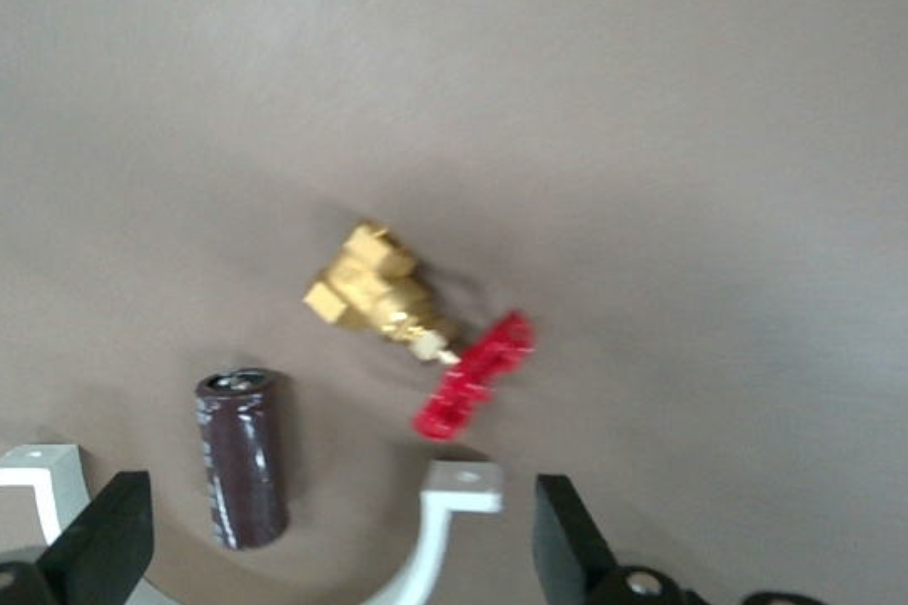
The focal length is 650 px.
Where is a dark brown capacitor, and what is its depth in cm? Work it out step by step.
Pixel: (241, 455)
Opposite edges: (235, 370), (248, 548)
Apparent size = √((248 − 235)² + (548 − 370)²) = 178 px
Physical size ≈ 6.6 cm
Distance from the camera = focal length × physical size ÷ apparent size = 650 × 6.6 ÷ 178 = 24.1 cm
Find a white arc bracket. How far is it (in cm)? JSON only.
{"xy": [403, 584], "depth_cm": 24.2}
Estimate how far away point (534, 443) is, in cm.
24.5
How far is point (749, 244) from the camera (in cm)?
22.2
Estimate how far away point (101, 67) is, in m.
0.243
